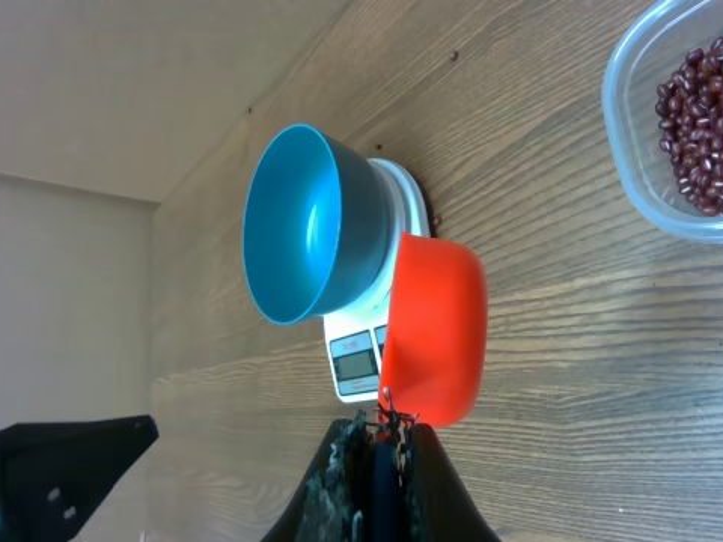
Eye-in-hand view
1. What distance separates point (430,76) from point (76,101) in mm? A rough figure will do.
540 mm
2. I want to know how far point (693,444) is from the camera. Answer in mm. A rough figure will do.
248 mm
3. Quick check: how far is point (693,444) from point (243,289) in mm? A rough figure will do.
583 mm
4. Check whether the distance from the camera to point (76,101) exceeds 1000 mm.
no
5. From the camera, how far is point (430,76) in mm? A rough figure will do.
434 mm
